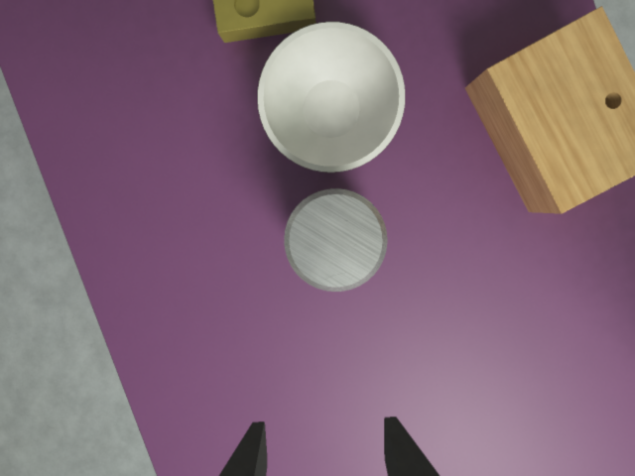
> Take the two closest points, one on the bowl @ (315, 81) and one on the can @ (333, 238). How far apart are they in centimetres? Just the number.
1.5
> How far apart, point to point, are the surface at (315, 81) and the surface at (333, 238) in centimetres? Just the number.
17.0
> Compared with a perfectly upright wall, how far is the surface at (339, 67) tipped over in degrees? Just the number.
50
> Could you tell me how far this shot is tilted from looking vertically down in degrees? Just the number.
4
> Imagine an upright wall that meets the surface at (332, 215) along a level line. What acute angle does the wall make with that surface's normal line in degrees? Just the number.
0
